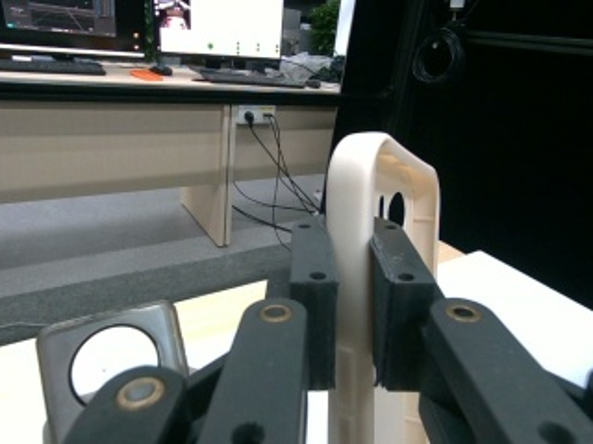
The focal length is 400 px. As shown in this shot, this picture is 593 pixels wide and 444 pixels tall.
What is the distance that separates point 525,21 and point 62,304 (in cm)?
176.0

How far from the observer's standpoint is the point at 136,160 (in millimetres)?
1560

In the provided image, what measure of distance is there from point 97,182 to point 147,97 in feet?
1.883

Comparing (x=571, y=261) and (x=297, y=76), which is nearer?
(x=571, y=261)

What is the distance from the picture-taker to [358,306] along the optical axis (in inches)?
3.76

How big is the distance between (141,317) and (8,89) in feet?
3.273

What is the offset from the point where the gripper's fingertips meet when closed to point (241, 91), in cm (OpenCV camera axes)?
(-17.9, -40.6, 111.9)

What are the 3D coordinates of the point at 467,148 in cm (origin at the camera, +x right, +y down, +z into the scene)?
(56.4, -24.1, 129.8)

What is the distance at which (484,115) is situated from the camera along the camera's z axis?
1.236 metres

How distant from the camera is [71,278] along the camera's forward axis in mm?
1603

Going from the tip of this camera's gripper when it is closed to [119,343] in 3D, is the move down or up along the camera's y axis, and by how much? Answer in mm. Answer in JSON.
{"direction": "down", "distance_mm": 67}

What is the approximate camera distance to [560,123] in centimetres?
106.4

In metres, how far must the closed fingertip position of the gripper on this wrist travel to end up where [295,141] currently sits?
1.737

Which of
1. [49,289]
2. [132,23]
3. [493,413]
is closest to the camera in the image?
[493,413]

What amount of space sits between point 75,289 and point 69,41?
975 mm

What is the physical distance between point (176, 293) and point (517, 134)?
1.313 m

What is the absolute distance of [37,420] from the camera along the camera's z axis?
332 mm

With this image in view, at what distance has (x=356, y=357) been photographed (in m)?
0.096

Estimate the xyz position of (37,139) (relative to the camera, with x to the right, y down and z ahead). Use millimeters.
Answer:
(-870, -278, 1379)

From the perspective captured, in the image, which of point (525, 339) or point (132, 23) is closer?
point (525, 339)

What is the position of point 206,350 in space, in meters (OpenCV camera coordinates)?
(-0.092, 0.133, 0.417)

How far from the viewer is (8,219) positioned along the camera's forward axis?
6.506 feet

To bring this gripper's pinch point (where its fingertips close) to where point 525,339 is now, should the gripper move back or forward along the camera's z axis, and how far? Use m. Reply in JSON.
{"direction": "forward", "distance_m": 0.368}

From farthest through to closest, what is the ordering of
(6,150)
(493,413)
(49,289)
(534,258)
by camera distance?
1. (49,289)
2. (6,150)
3. (534,258)
4. (493,413)

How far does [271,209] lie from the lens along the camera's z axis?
227.8cm

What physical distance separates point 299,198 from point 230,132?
60.7 centimetres

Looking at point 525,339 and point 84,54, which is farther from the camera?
point 84,54
